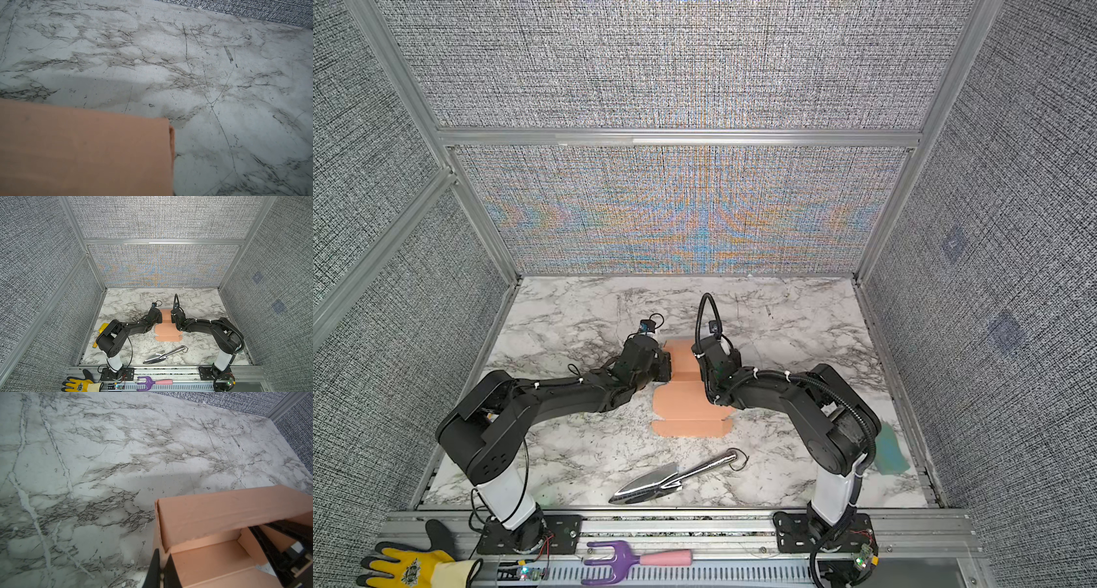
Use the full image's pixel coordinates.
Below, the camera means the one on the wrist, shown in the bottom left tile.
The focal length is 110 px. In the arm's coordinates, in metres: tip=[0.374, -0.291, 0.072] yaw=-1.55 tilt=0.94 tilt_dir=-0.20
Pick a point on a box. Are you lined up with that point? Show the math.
Box: at (220, 513)
Spot straight below the gripper: (146, 553)
Error right in the picture ≈ 0.039 m
Error up in the picture ≈ 0.028 m
Picture right, in the arm's axes = (cos(yaw), sin(yaw)) = (cos(-1.55), sin(-1.55)) = (0.021, -1.000)
Picture up, in the arm's axes = (-sin(yaw), cos(yaw)) = (1.000, 0.021)
Move = error right × picture right + error up × picture up = 0.039 × (0.021, -1.000) + 0.028 × (1.000, 0.021) = (0.029, -0.038) m
Goal = tip + move = (0.374, -0.291) + (0.029, -0.038) = (0.403, -0.329) m
Length of the move = √(0.029² + (-0.038)²) = 0.048 m
Lined up (within 0.02 m)? 0.048 ≥ 0.02, so no
